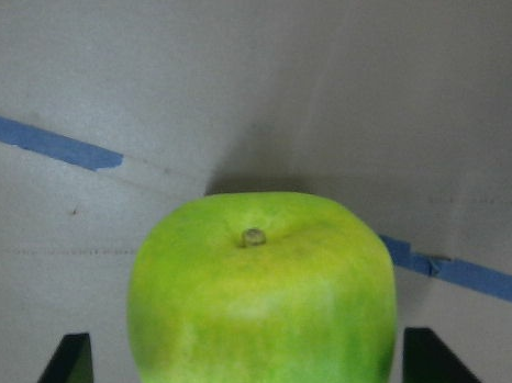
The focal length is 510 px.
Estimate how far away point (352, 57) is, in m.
0.17
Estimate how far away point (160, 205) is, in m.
0.19
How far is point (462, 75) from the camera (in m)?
0.17
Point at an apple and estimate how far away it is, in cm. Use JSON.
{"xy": [262, 314], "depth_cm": 12.3}
